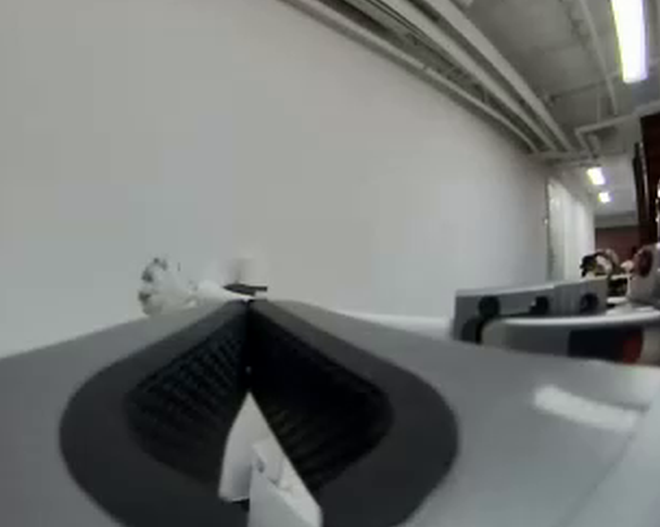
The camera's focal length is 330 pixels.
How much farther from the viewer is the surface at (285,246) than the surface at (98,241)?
around 50.7 cm

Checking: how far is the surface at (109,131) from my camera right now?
around 83.9 cm

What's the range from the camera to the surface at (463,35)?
around 170.8 cm

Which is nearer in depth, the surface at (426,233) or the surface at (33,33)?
the surface at (33,33)

